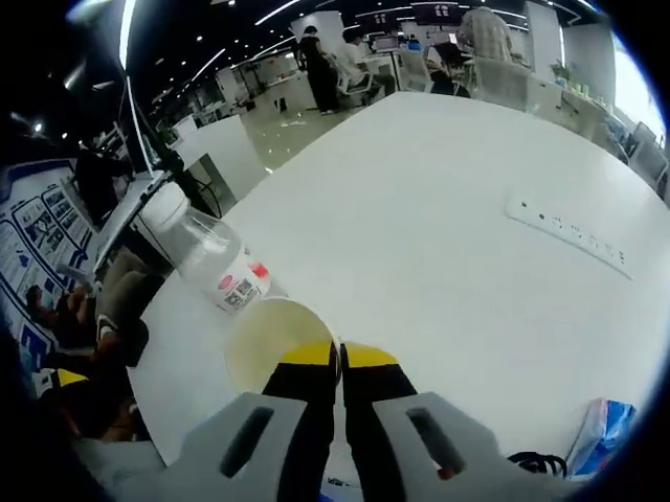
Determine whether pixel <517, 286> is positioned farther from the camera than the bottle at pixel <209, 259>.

yes

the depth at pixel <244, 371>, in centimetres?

approximately 11.2 cm

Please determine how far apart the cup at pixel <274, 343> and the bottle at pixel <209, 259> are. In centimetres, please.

approximately 7.2 cm

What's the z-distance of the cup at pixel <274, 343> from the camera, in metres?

approximately 0.119 m

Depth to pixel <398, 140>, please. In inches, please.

approximately 16.4 in

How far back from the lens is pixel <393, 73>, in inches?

approximately 93.9 in

